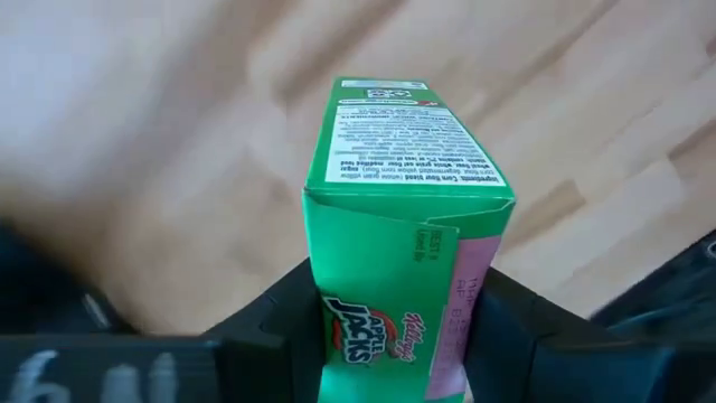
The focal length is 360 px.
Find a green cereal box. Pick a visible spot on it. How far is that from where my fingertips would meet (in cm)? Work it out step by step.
Where the fingertips would meet: pixel (394, 267), depth ~ 11.0 cm
Green cereal box: pixel (403, 190), depth ~ 6.5 cm
Forward = object depth - fingertip depth = 6.5 - 11.0 = -4.5 cm
Right of the fingertips ~ -0.2 cm
Down from the fingertips ~ -2.1 cm
Total distance = sqrt(forward**2 + right**2 + down**2) = sqrt((-4.5)**2 + (-0.2)**2 + (-2.1)**2) = 5.0 cm
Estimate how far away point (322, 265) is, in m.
0.073
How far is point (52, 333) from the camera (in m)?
0.265
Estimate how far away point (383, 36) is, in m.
0.241
